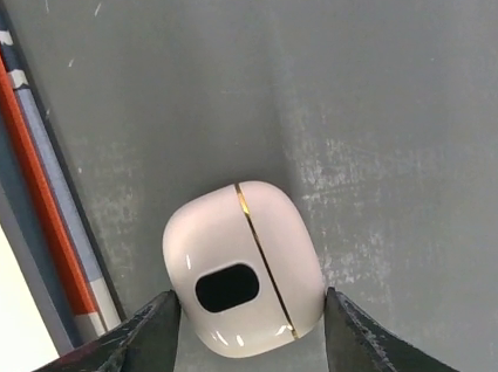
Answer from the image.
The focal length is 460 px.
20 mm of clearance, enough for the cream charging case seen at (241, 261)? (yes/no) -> no
